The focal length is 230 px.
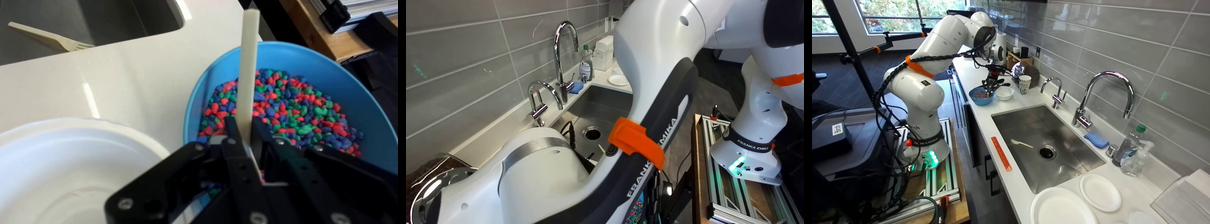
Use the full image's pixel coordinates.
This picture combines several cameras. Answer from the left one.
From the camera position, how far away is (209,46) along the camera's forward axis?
0.863ft

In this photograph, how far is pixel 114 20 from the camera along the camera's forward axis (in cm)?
44.8

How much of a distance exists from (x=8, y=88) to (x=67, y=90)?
45 millimetres

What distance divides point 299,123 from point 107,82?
0.185 meters

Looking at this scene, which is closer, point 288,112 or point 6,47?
point 288,112

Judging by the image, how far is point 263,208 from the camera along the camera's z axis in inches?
2.87

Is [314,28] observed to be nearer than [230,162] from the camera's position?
No

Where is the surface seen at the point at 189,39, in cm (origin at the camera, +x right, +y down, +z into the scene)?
(-1.0, -8.2, 26.0)

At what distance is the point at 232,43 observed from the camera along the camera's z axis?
10.78 inches

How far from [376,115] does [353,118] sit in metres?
0.019

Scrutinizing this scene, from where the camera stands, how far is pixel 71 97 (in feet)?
0.670

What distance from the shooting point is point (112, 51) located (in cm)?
23.1

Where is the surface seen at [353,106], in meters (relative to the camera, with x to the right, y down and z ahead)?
(0.147, -0.005, 0.217)

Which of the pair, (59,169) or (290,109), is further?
(290,109)

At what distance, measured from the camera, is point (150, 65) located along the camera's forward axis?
23.6 centimetres

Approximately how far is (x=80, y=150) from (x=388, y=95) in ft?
6.333

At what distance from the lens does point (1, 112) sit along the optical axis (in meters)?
0.187
